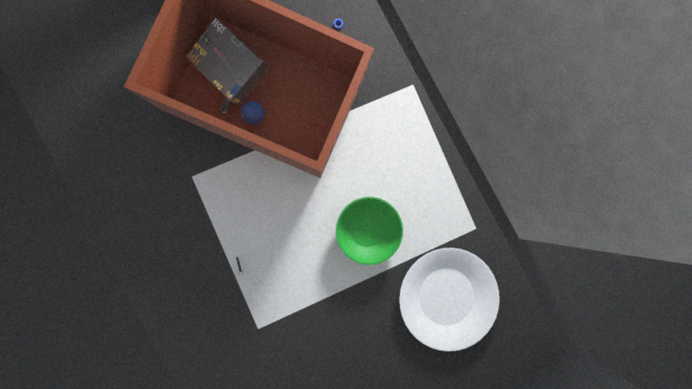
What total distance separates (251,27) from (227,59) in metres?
0.089

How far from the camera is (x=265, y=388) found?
621mm

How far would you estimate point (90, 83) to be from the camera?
0.619m

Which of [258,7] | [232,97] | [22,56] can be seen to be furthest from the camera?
[22,56]

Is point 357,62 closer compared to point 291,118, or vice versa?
point 357,62

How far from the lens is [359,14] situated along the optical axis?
0.659 metres

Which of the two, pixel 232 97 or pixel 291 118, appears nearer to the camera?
pixel 232 97

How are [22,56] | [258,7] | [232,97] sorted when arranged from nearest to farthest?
[258,7], [232,97], [22,56]

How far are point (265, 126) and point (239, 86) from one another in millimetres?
88

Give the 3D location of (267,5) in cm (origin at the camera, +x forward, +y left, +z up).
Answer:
(52.6, 11.4, 27.5)

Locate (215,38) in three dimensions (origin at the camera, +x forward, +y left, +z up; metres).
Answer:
(0.571, 0.207, 0.246)

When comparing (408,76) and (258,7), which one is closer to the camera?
(258,7)

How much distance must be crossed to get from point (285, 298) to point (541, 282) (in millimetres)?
1168

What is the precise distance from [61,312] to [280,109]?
1.218 m

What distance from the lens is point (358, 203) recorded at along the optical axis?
0.624m

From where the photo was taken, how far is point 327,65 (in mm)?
640

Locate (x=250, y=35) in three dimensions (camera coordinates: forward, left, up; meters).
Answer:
(0.639, 0.169, 0.282)

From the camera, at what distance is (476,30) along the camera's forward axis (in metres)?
1.014

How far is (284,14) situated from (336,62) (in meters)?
0.120

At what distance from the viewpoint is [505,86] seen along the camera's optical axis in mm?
1019

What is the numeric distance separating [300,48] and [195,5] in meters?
0.175

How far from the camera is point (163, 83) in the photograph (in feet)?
1.894

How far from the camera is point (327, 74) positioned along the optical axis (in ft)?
2.123
